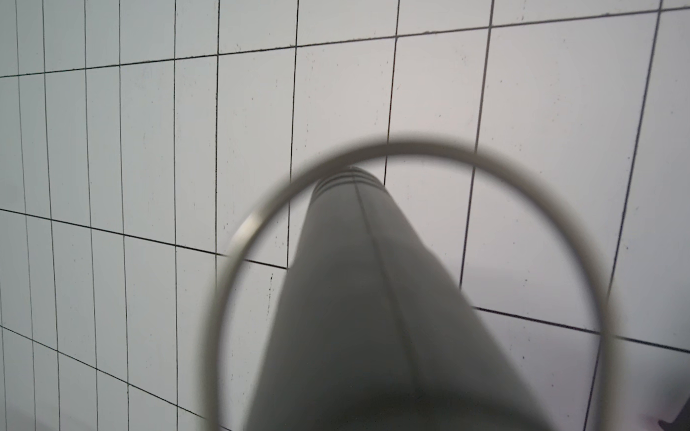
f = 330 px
Input: In this image, which is closer: the point at (627, 400) or the point at (122, 5)? Answer in JSON.
Output: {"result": "point at (627, 400)"}
Input: Under 17 centimetres from the camera, the point at (121, 267)? Answer in JSON.
Output: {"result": false}
Input: Could you estimate how much farther the point at (84, 352) is from the camera than the point at (326, 112)? Measure in centimetres. Answer in JSON.
Output: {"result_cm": 16.5}
